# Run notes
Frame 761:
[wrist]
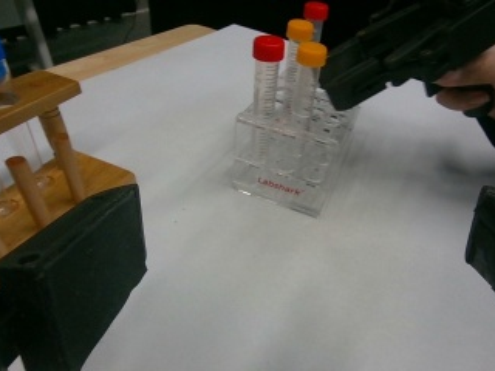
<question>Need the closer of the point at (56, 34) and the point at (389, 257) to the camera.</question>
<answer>the point at (389, 257)</answer>
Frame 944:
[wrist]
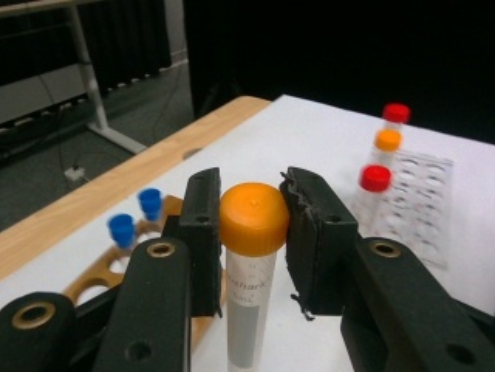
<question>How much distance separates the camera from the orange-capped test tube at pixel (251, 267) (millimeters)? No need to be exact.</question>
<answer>92 millimeters</answer>
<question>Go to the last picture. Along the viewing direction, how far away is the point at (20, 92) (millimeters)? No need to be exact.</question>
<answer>1417 millimeters</answer>
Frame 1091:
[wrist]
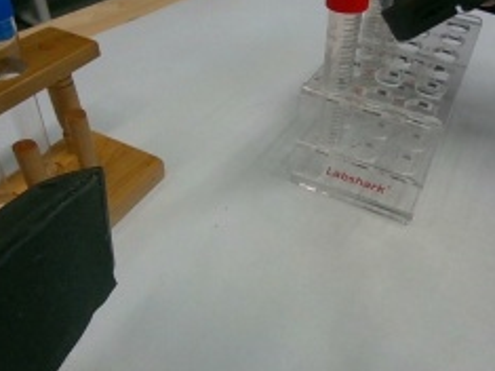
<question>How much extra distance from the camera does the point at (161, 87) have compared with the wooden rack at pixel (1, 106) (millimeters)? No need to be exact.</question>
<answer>160 millimeters</answer>
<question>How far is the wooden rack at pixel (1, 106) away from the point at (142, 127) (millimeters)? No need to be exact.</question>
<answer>127 millimeters</answer>
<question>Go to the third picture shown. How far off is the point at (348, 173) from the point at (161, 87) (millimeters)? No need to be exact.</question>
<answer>182 millimeters</answer>
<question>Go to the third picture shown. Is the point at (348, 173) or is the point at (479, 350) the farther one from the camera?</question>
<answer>the point at (348, 173)</answer>
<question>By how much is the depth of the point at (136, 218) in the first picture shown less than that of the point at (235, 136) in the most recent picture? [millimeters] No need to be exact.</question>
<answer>248 millimeters</answer>
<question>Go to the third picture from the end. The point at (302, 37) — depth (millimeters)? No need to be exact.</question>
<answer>271 millimeters</answer>
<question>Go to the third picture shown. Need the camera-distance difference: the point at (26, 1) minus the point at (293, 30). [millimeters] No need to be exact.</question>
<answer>1404 millimeters</answer>
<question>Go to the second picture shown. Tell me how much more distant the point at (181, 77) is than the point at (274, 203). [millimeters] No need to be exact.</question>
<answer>2388 millimeters</answer>
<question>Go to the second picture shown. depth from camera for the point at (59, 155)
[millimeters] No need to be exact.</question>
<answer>1622 millimeters</answer>
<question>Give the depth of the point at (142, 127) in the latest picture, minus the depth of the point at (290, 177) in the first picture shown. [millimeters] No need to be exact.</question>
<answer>71 millimeters</answer>
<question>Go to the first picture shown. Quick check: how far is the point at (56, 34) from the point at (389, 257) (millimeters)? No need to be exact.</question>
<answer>2392 millimeters</answer>
